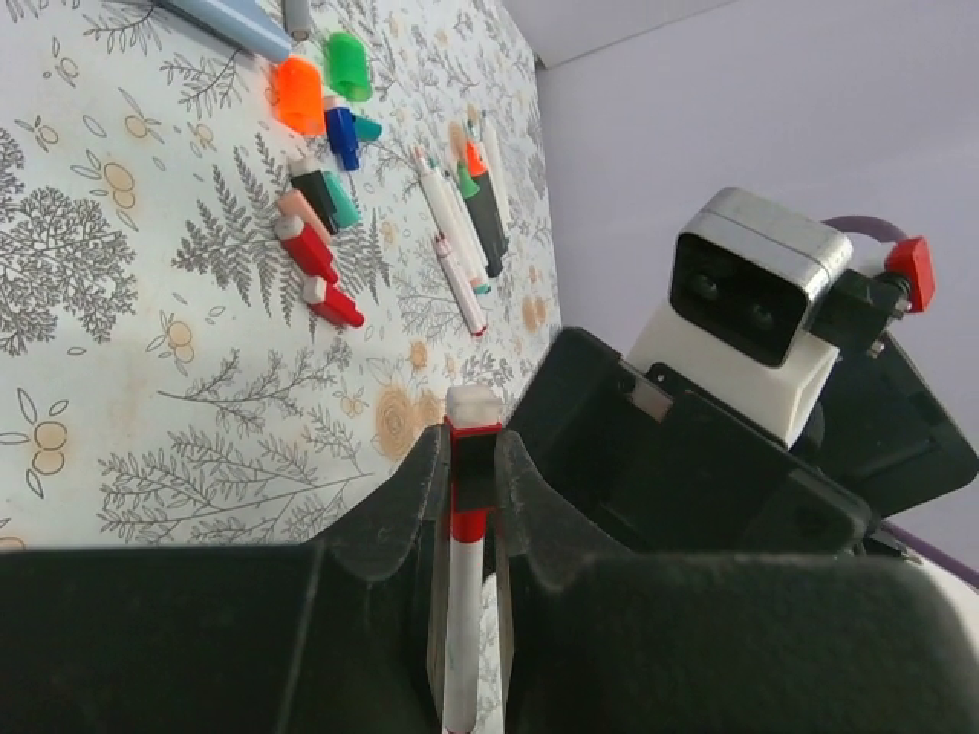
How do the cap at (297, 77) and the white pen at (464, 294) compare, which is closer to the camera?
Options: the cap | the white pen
the cap
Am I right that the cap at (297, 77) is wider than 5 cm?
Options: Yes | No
No
